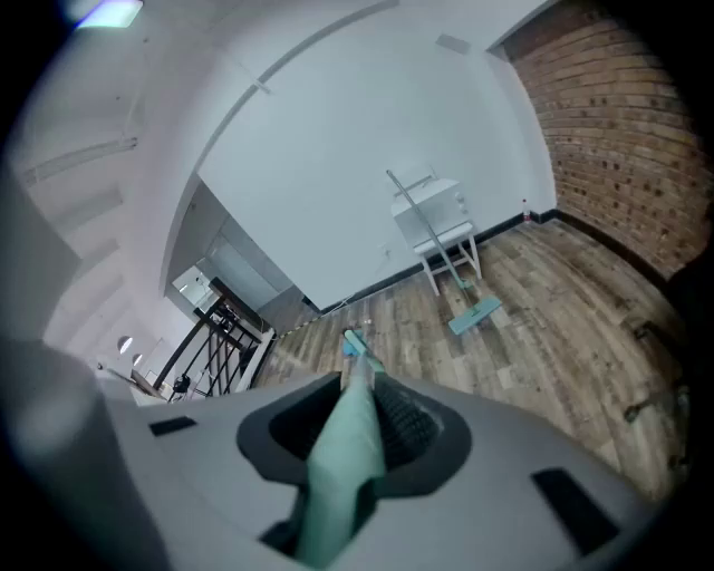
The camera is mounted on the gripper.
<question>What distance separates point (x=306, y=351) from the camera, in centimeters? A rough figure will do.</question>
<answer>168 cm.</answer>
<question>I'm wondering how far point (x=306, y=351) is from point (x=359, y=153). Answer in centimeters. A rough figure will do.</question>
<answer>187 cm.</answer>
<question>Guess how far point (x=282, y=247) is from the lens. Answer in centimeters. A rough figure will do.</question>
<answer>153 cm.</answer>
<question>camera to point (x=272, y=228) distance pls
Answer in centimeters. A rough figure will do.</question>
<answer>142 cm.</answer>
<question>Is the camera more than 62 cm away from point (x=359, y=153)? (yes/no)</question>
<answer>Yes.</answer>
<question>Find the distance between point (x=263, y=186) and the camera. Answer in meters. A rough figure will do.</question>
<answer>1.19 m.</answer>
